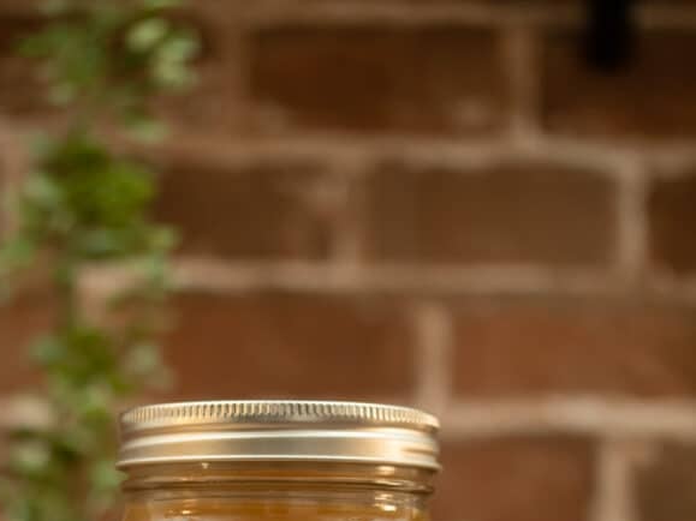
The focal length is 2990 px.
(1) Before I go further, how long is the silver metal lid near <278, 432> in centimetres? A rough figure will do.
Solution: 9 centimetres
